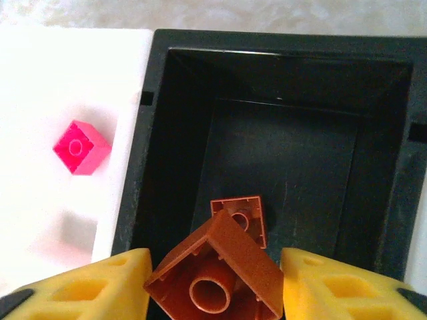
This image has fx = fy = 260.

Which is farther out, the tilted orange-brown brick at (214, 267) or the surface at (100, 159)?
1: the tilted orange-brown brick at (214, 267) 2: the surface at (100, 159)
2
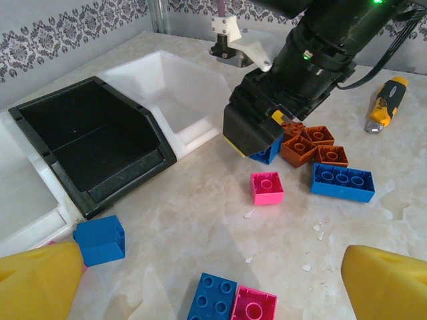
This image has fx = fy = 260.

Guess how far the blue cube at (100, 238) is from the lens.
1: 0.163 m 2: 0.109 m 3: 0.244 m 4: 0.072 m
3
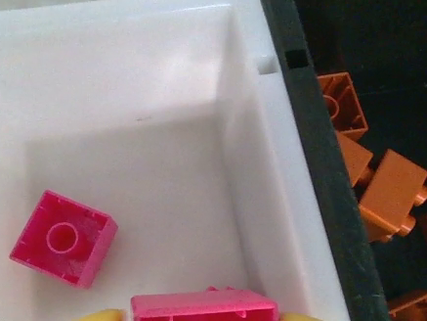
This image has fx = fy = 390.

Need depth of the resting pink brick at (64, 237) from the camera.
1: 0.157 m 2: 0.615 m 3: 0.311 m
1
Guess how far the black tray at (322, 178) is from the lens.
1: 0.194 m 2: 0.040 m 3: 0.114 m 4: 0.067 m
3
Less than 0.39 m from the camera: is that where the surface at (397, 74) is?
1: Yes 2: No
1
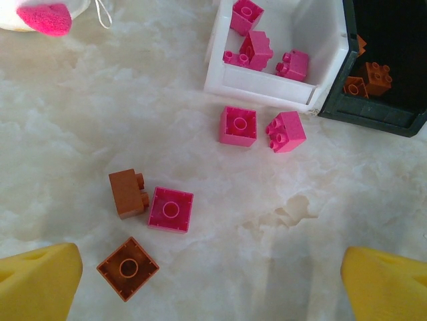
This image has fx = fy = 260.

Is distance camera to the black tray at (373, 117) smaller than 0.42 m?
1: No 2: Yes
2
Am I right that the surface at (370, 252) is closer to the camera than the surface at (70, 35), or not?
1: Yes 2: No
1
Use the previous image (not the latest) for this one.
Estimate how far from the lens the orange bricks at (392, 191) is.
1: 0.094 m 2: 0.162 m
2
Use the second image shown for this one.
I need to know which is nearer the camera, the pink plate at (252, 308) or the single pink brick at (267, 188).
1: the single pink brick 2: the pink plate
2
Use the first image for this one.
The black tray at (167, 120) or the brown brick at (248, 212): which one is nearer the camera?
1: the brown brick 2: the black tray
2
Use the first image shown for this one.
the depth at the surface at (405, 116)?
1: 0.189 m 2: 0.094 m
2
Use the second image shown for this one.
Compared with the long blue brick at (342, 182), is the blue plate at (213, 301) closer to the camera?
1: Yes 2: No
1
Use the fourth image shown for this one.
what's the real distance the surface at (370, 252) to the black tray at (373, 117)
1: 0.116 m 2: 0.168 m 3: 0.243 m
3
